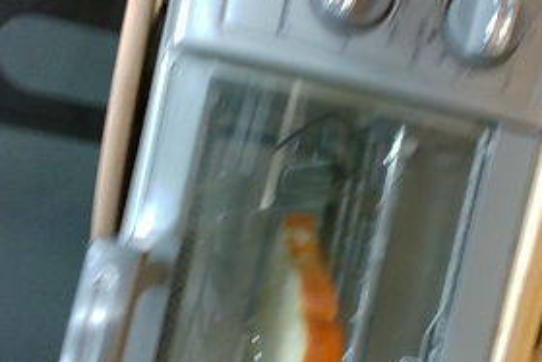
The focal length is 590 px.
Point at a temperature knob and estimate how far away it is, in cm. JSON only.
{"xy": [482, 35], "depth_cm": 25.7}
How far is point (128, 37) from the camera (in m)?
0.300
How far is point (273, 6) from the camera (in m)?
0.261
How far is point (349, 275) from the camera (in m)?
0.296
